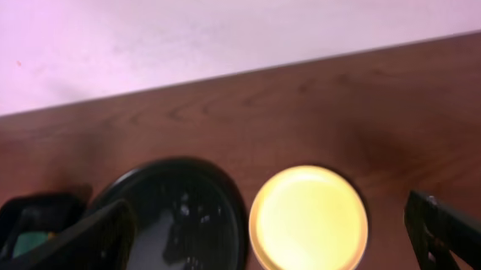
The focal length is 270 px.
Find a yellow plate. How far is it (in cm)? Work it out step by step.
Location: (308, 218)
Edge pixels: (250, 217), (366, 217)
Apparent span = 366 - 250 = 116 px
Physical span ≈ 18.6 cm
Depth = focal length · physical span / apparent span = 270 · 18.6 / 116 = 43.3 cm
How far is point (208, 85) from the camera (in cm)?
71.9
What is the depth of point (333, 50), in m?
0.654
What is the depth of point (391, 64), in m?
0.613
